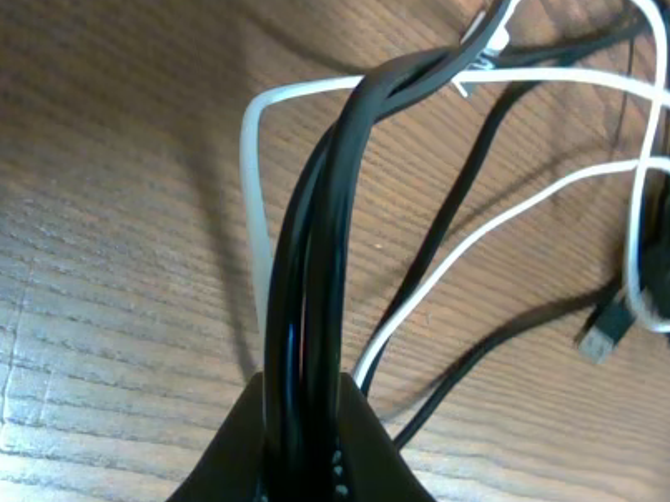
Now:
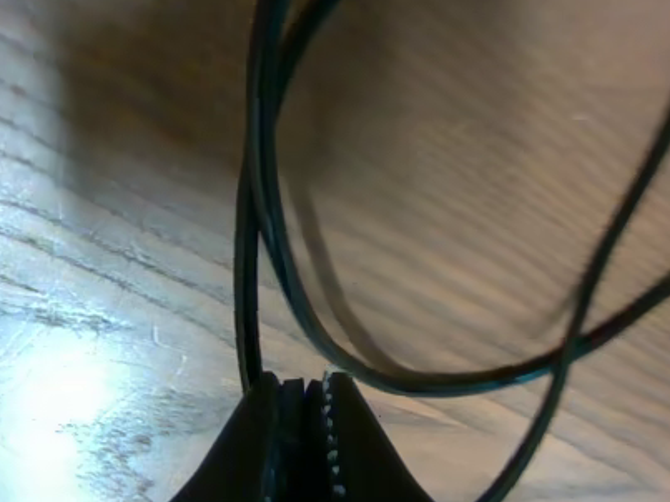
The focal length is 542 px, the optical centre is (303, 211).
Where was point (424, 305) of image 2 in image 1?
hidden
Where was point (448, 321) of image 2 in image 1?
hidden
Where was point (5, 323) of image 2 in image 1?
out of view
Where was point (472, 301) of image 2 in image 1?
hidden
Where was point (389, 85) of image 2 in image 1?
[218, 254]
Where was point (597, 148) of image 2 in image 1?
[397, 264]
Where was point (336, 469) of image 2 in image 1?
on the gripper
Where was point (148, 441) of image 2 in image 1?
out of view
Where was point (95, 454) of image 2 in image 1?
out of view
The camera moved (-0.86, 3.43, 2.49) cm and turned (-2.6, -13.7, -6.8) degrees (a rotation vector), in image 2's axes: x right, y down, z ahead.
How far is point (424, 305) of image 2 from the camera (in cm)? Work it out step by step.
Match in image 1: hidden, so can't triangulate
Estimated depth ≈ 15.3 cm
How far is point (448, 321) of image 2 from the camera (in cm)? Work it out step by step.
Match in image 1: hidden, so can't triangulate
Estimated depth ≈ 15.8 cm
